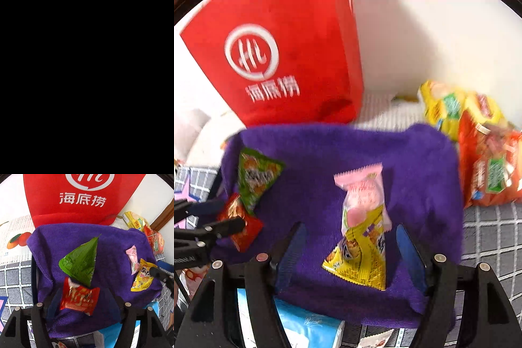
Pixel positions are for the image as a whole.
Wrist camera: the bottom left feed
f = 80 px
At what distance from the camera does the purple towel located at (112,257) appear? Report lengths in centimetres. 19.3
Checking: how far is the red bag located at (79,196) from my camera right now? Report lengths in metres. 0.125
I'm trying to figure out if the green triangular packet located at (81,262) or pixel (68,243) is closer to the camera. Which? green triangular packet located at (81,262)
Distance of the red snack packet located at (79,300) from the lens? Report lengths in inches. 4.6
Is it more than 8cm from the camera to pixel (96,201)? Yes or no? Yes.
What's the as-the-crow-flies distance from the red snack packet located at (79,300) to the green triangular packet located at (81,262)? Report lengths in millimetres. 58
